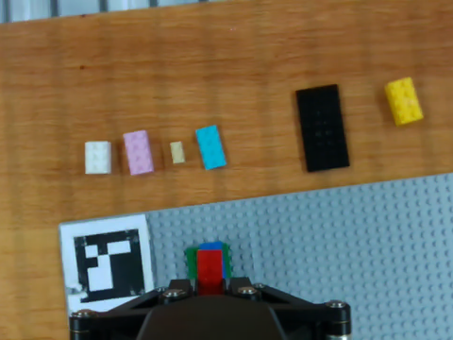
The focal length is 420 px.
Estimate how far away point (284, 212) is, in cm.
31.0
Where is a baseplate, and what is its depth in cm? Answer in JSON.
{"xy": [374, 246], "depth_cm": 30.7}
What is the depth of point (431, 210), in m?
0.305
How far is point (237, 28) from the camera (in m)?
0.318
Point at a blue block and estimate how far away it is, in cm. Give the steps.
Pixel: (208, 136)
Edges: (205, 128), (216, 167)
Apparent span = sqrt((216 - 205)^2 + (167 - 128)^2) = 41 px
Real span ≈ 3.0 cm
Distance from the camera = focal length * real span / apparent span = 420 * 3.0 / 41 = 30.7 cm
